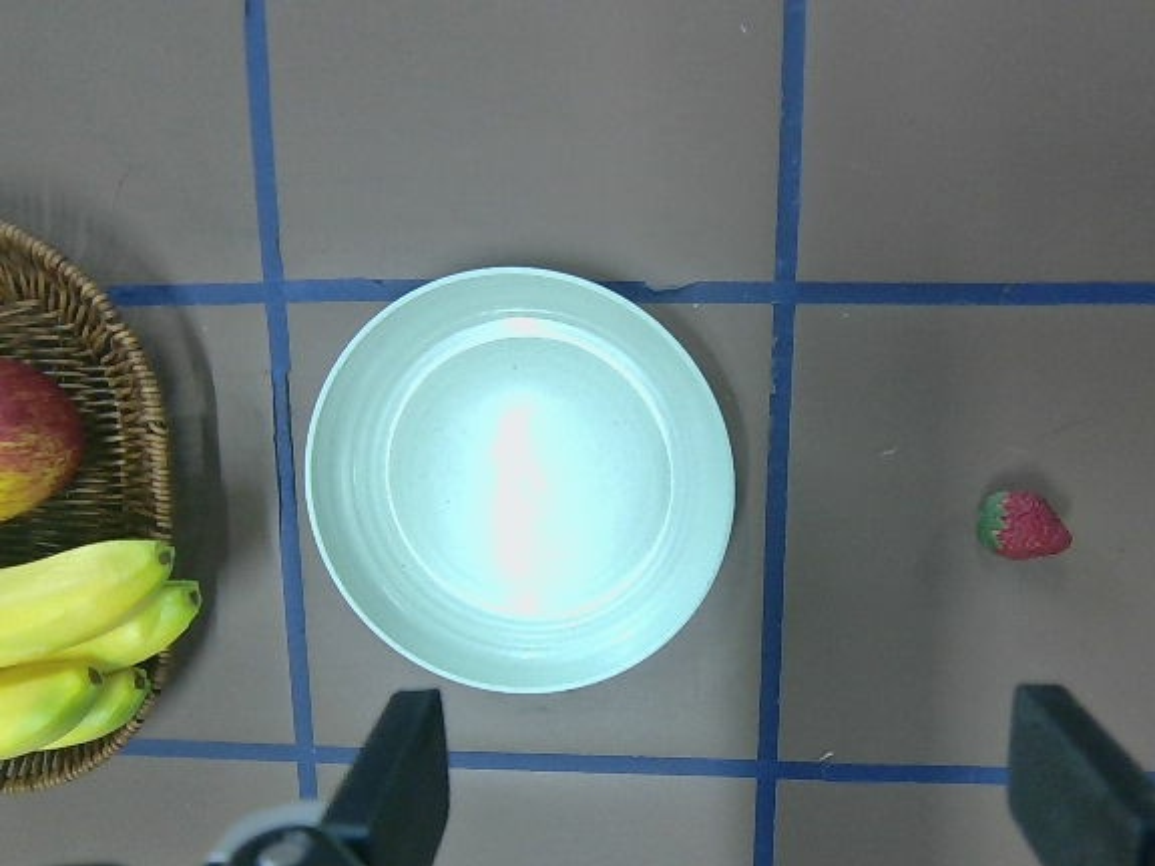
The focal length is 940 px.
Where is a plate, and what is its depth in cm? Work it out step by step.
Position in the image: (519, 491)
Edges: (306, 480), (732, 480)
Size in the image = 732 - 306 = 426 px
Physical size ~ 19.4 cm
Distance = focal length * physical size / size in the image = 940 * 19.4 / 426 = 42.8 cm
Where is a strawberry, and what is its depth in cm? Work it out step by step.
Position in the image: (1019, 527)
Edges: (979, 525), (1063, 525)
Size in the image = 1063 - 979 = 84 px
Physical size ~ 3.5 cm
Distance = focal length * physical size / size in the image = 940 * 3.5 / 84 = 39.2 cm
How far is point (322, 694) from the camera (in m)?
0.476
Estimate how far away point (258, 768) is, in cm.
48.6
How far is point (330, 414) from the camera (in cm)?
42.5
